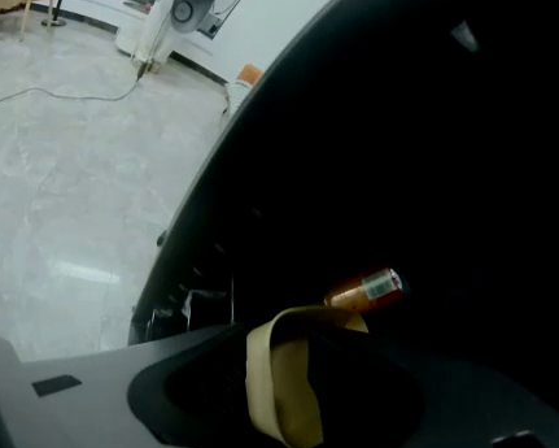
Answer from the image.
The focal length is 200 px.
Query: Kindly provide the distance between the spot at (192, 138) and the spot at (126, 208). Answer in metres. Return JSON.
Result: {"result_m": 0.737}
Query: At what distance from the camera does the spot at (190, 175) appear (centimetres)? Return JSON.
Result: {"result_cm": 104.4}
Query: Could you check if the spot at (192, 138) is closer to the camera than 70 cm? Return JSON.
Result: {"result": false}
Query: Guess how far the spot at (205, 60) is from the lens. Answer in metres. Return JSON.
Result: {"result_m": 1.756}
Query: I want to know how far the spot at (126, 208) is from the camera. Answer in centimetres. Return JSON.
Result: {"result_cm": 70.7}
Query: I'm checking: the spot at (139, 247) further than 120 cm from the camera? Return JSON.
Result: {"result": false}
